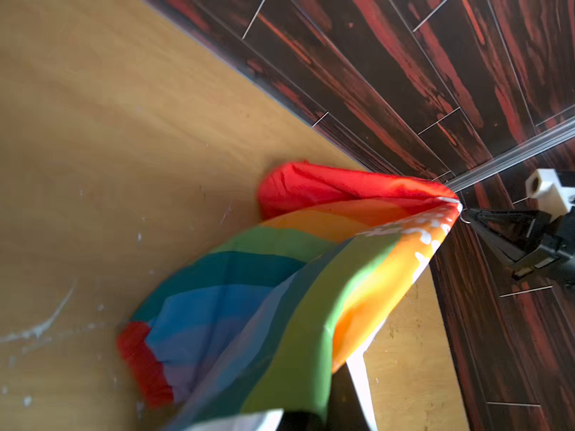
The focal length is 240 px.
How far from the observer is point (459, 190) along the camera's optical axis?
75.2cm

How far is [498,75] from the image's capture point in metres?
0.467

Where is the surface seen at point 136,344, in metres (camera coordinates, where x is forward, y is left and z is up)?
(0.243, 0.137, -0.112)

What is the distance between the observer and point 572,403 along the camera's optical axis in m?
0.420

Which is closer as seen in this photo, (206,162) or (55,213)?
(55,213)

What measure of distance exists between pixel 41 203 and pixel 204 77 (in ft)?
0.955

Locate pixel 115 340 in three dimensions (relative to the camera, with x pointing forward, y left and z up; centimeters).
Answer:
(24.2, 15.3, -10.6)

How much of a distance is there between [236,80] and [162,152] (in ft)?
0.757

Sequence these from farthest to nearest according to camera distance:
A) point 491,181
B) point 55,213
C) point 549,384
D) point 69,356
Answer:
point 491,181
point 549,384
point 55,213
point 69,356

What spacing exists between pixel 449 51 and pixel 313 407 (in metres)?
0.603

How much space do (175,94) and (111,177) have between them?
16.2 centimetres

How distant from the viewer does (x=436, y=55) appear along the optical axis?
17.72 inches

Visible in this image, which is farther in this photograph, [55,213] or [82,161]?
[82,161]

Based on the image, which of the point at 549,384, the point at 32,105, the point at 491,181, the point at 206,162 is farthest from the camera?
the point at 491,181

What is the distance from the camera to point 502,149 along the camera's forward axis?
2.088 ft

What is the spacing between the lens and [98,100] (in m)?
0.321

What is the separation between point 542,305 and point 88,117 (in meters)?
0.910

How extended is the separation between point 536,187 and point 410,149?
1.277ft

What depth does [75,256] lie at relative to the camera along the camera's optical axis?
25.1 centimetres

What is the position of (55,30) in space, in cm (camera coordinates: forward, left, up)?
(32.5, 26.3, 19.9)

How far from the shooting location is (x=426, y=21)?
0.408 meters

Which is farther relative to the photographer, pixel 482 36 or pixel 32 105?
pixel 482 36

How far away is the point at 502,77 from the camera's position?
1.542 ft
